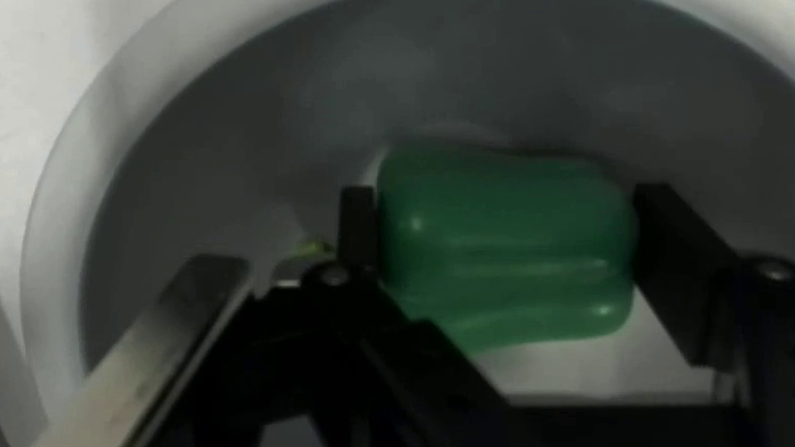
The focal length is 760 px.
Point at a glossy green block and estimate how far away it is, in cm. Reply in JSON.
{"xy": [506, 250], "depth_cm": 12.8}
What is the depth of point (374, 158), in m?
0.135
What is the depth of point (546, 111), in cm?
12.9
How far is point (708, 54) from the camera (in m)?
0.119
